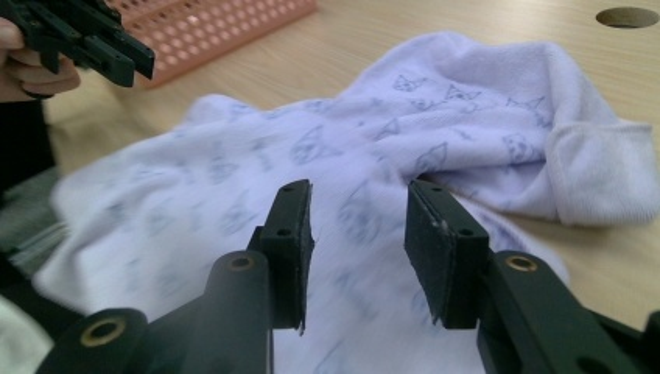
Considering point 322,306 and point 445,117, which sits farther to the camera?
point 445,117

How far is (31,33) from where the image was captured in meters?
0.251

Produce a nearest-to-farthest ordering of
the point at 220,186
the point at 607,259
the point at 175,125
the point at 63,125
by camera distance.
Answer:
the point at 607,259
the point at 220,186
the point at 175,125
the point at 63,125

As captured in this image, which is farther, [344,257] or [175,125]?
[175,125]

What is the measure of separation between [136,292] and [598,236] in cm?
26.9

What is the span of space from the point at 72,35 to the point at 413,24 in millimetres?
344

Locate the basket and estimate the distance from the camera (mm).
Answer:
(226, 24), 431 mm

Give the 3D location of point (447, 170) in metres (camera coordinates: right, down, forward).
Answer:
(0.079, -0.011, 0.228)

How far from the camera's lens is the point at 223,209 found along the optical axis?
220 millimetres

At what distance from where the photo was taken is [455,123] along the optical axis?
0.819 feet

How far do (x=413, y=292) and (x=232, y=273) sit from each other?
13.7 centimetres

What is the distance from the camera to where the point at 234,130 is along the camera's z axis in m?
0.268

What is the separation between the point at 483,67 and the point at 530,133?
87 millimetres

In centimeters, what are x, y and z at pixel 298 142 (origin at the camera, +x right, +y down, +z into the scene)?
(-2.4, -3.3, 25.6)

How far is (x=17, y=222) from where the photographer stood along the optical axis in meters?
1.340

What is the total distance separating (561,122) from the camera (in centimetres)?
20.5

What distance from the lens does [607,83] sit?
27.2 centimetres

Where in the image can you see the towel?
(467, 123)

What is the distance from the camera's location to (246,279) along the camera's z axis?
2.48 inches
